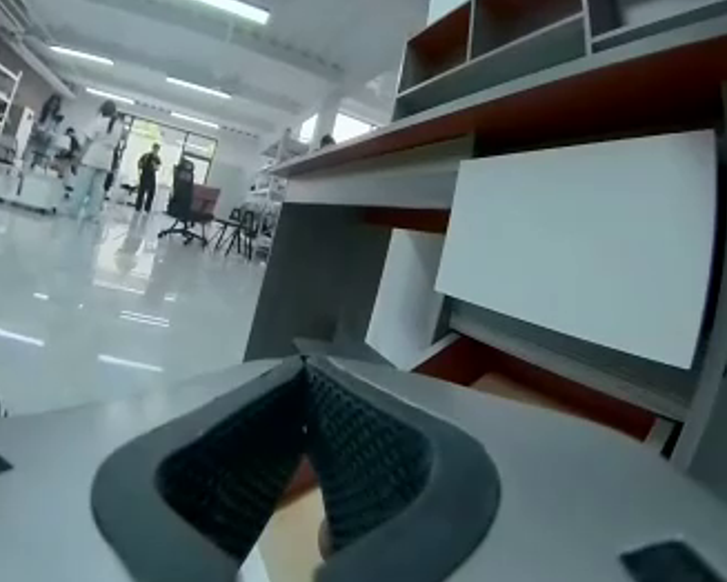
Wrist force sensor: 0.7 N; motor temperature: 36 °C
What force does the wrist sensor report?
The wrist sensor reports a force of 0.7 N.
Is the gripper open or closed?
The fingertips look closed.
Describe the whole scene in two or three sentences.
A gripper with dark textured fingers is in front of a grey desk with white fronts, reddish-brown interiors and shelves on top. Behind it is a large bright room with a shiny floor, ceiling lights and a black office chair. A few people are standing at the far left, near a bright doorway or window.
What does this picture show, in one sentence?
It shows a gripper's view of a grey desk with white panels and reddish-brown interiors, in a bright room with people in the background.
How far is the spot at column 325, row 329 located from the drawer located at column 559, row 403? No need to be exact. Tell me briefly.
Looks like 0.7 metres.
